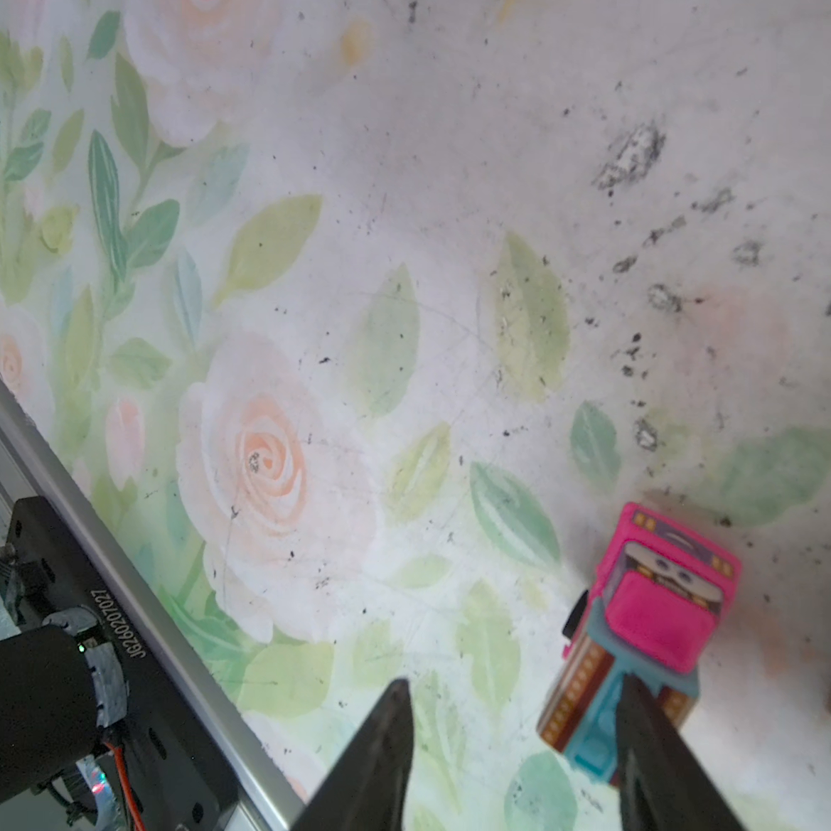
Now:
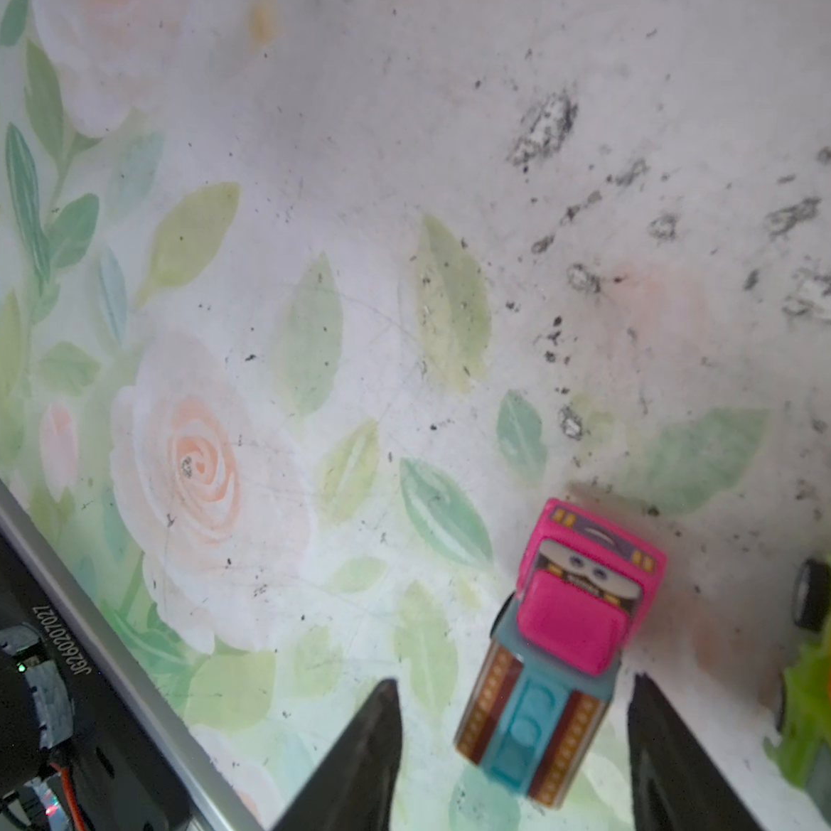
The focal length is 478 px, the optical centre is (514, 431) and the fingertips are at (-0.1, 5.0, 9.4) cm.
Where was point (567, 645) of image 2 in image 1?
[657, 642]
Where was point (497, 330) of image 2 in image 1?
[575, 343]
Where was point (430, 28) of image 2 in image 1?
[521, 58]
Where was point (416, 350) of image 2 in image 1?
[493, 359]
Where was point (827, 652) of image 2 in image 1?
out of view
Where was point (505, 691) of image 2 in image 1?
[594, 683]
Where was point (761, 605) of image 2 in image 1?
out of view
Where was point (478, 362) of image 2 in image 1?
[555, 374]
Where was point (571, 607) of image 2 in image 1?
[661, 606]
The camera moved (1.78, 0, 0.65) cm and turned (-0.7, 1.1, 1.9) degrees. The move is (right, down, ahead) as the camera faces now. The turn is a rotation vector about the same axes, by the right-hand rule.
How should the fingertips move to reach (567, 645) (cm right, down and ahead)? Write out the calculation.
Match in image 1: (657, 642)
Lens distortion: small
Without the rotation = (657, 642) rotated by (0.7, -1.1, -1.9) degrees = (653, 629)
Shift in x = 653 - 567 = 86 px
Pixels from centre = 653 - 514 = 139 px
Depth = (focal length · move right - pixels from centre · move ahead) / shift = (478 · 1.78 - 139 · 0.65) / 86 = (850.84 - 90.35) / 86 = 760.49 / 86 = 8.8 cm
Right of the camera ≈ 1.0 cm
Down from the camera ≈ 3.7 cm
Offset = (right, down, depth) - fingertips = (1.0, 3.7, 8.8) - (-0.1, 5.0, 9.4) = (1.1, -1.3, -0.6) cm
Would closing now pinch that exact spot? maybe
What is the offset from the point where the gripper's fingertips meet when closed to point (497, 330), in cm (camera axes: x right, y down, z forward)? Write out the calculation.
Match in image 1: (575, 343)
Lens distortion: small
Without the rotation = (575, 343) rotated by (0.7, -1.1, -1.9) degrees = (563, 335)
Shift in x = 563 - 497 = 66 px
Pixels from centre = 563 - 514 = 49 px
Depth = (focal length · move right - pixels from centre · move ahead) / shift = (478 · 1.78 - 49 · 0.65) / 66 = (850.84 - 31.85) / 66 = 818.99 / 66 = 12.4 cm
Right of the camera = (x - centre x) · depth / focal length = (497 - 514) · 12.4 / 478 = -0.4 cm
Down from the camera = (y - centre y) · depth / focal length = (330 - 431) · 12.4 / 478 = -2.6 cm
Offset = (right, down, depth) - fingertips = (-0.4, -2.6, 12.4) - (-0.1, 5.0, 9.4) = (-0.3, -7.6, 3.0) cm
Would closing now pinch that exact spot? no
